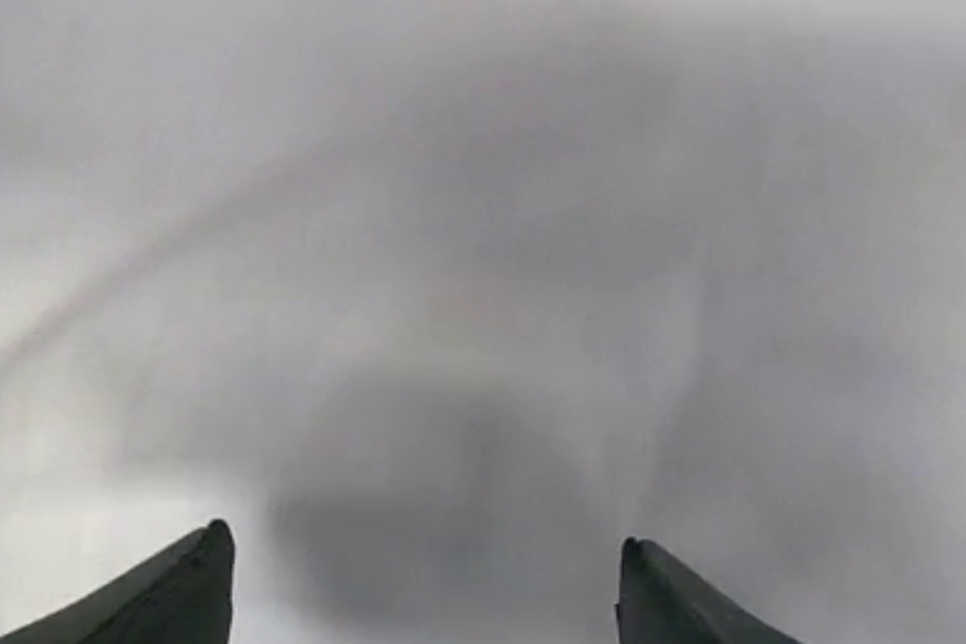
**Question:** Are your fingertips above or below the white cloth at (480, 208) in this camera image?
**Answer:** below

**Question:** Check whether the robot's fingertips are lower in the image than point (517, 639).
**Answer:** no

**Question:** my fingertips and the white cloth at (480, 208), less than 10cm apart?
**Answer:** yes

